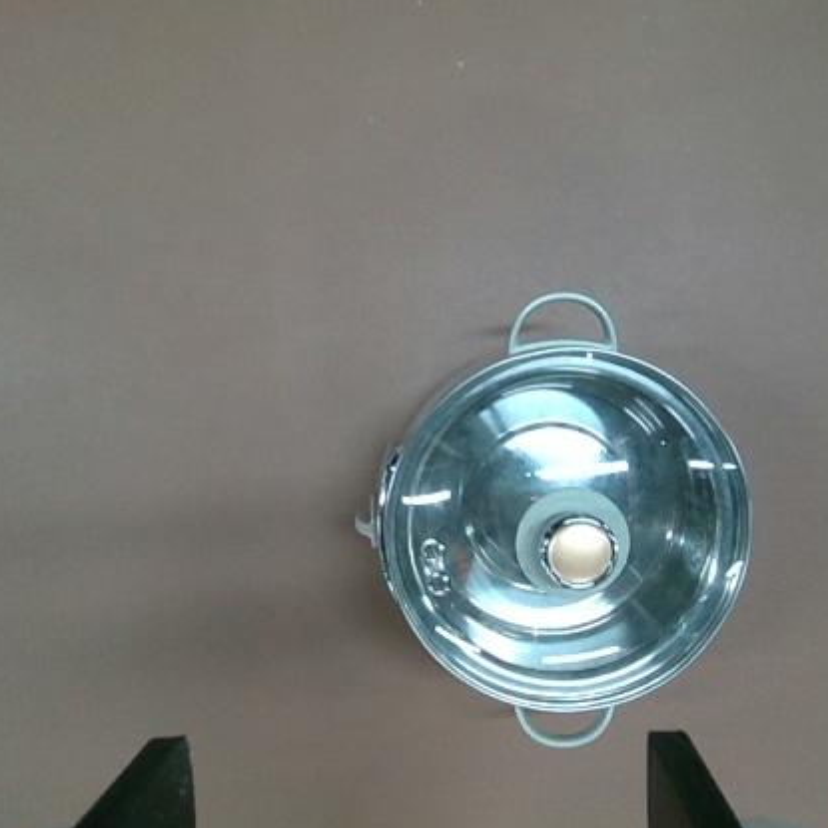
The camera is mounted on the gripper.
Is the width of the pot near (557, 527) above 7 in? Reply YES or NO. YES
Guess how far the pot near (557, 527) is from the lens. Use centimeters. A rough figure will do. 47
